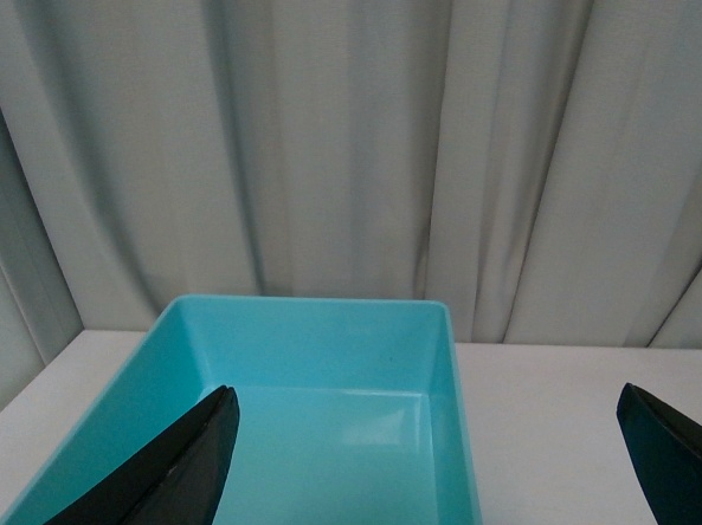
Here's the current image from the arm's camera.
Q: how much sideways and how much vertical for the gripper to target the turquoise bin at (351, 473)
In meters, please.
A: Left 0.031 m, down 0.249 m
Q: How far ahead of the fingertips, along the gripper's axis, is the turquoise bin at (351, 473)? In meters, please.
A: Approximately 0.178 m
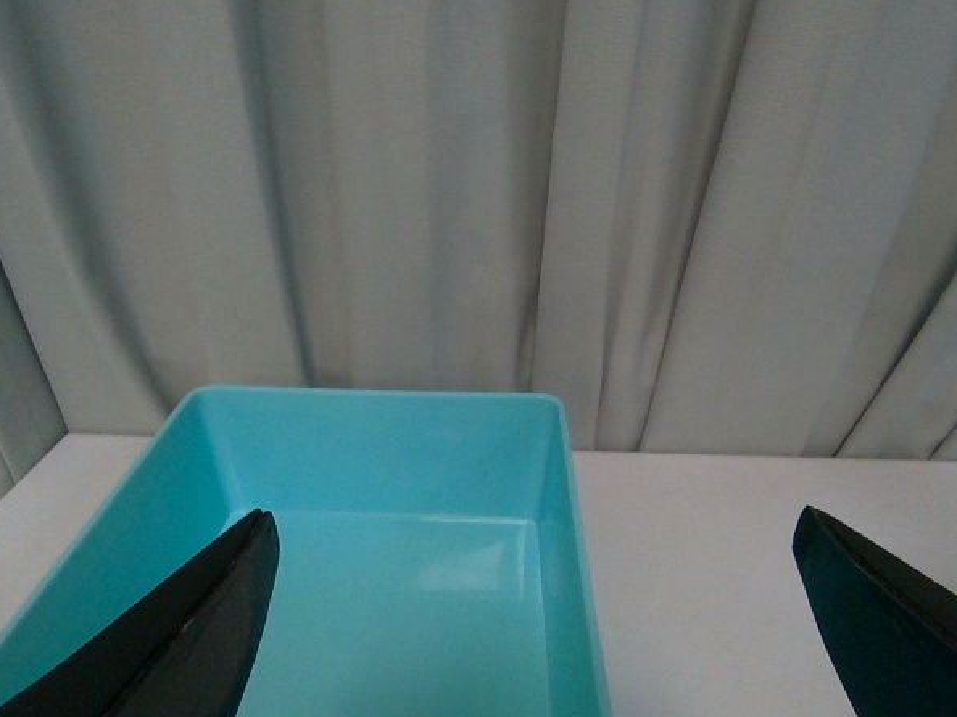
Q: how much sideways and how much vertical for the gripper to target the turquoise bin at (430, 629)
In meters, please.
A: Left 0.031 m, down 0.249 m
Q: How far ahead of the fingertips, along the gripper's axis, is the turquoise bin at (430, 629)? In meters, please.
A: Approximately 0.178 m
